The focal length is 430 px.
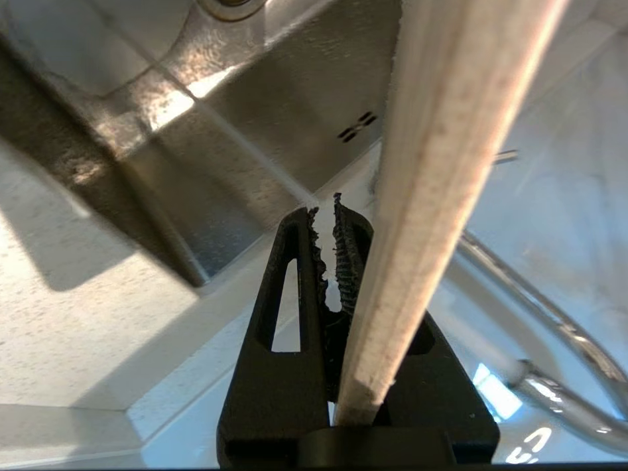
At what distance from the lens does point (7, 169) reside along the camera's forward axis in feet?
0.63

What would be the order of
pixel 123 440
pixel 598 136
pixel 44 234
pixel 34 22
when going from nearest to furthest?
pixel 44 234
pixel 34 22
pixel 123 440
pixel 598 136

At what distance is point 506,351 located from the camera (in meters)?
0.46

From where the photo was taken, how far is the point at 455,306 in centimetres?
48.1

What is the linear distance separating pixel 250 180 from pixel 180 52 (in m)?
0.15

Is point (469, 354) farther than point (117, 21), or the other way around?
point (469, 354)

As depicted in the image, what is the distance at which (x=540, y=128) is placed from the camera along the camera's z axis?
56.5 centimetres

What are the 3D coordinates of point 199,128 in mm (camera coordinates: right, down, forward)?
(-131, -122, 480)

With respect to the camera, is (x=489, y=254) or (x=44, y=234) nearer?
(x=44, y=234)

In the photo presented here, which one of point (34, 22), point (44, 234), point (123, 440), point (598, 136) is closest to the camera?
point (44, 234)

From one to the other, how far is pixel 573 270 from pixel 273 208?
34.1 centimetres

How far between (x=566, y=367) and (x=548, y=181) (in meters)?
0.22

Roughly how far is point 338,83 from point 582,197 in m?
0.32

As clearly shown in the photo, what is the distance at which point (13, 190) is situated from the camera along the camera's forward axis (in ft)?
0.66

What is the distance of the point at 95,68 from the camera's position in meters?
0.38

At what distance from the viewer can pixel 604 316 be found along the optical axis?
47.0 centimetres

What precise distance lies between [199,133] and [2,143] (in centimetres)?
30.2

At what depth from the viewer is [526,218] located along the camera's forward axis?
20.44 inches

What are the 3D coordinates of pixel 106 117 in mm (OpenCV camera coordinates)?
(-210, -120, 418)

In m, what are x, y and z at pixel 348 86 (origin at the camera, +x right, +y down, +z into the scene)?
(0.039, -0.172, 0.498)

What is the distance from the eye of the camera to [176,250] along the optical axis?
17.13 inches

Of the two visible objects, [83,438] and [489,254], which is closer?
[83,438]

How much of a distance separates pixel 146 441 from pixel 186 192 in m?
0.28
